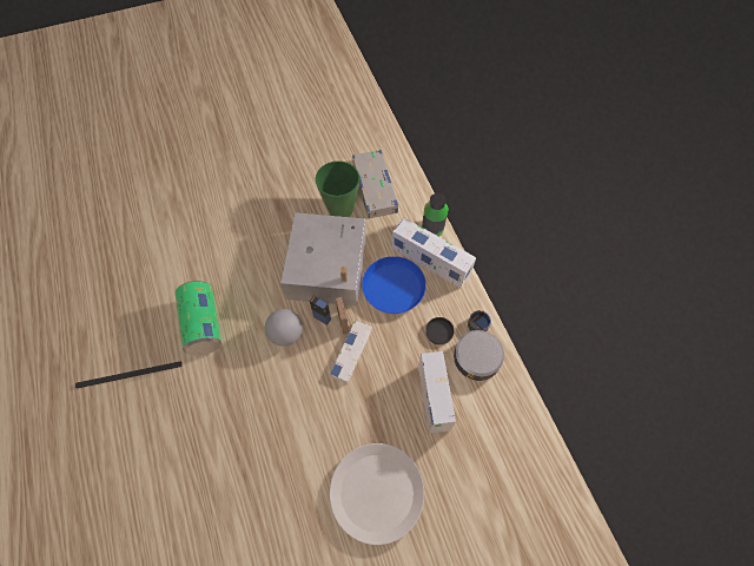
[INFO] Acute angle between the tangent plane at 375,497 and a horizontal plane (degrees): 0
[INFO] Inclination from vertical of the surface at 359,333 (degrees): 89
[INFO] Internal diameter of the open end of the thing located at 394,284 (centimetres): 11.9
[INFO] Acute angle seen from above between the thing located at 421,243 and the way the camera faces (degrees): 56
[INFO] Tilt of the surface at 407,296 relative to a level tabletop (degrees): 0
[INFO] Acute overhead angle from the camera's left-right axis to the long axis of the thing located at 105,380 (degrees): 13
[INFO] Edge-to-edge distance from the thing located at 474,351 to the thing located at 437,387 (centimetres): 2.8
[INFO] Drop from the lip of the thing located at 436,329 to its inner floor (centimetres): 0.9
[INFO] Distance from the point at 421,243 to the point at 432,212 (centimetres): 6.5
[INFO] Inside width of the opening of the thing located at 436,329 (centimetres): 4.9
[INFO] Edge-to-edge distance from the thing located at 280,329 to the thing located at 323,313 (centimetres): 2.6
